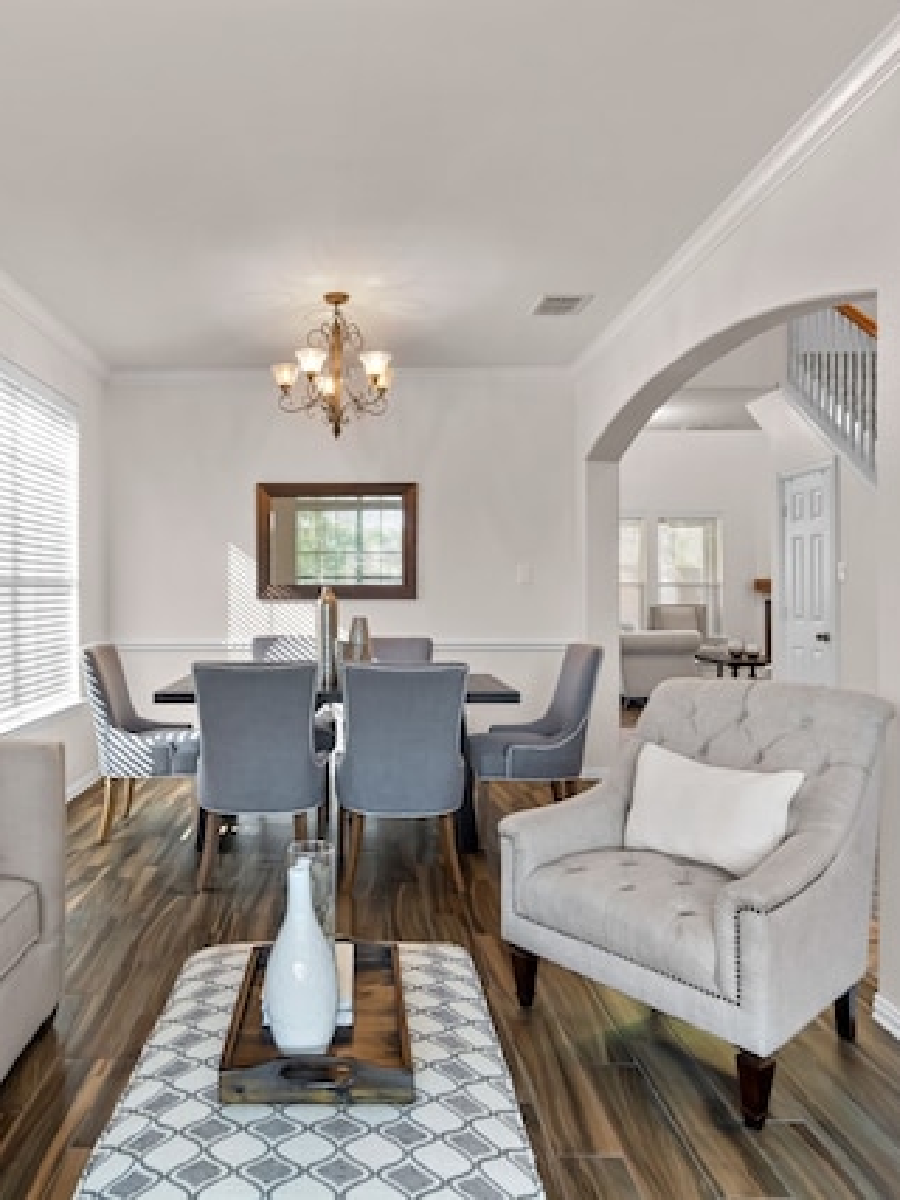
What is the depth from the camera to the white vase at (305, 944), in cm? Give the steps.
Edges: (300, 858), (300, 1056)
Physical size across the line of sight ≈ 33.3 cm
Size in the image = 1056 - 858 = 198 px
Focal length ≈ 940 px
Depth = focal length × physical size / size in the image = 940 × 33.3 / 198 = 158.1 cm
